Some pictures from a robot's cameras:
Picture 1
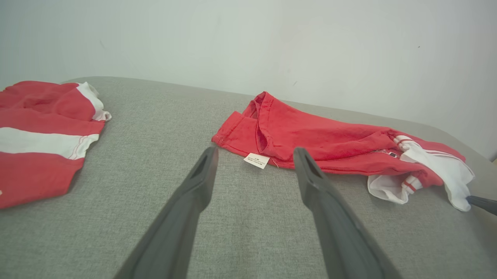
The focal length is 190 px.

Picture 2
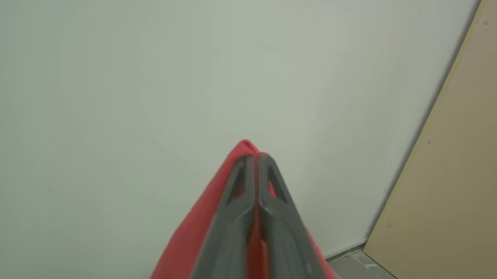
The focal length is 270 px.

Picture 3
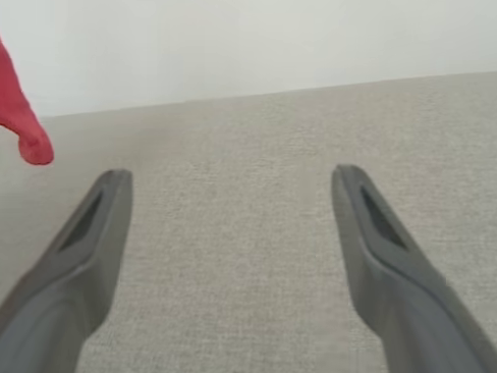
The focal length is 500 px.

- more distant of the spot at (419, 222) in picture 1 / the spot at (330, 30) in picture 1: The spot at (330, 30) in picture 1
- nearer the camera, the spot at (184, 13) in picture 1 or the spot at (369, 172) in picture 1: The spot at (369, 172) in picture 1
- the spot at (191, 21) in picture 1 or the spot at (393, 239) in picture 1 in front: The spot at (393, 239) in picture 1
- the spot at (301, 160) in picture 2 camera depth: 85.9 centimeters
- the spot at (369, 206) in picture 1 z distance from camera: 22.5 centimeters
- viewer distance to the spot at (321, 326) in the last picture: 23.8 centimeters
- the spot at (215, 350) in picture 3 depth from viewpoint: 23.9 centimeters
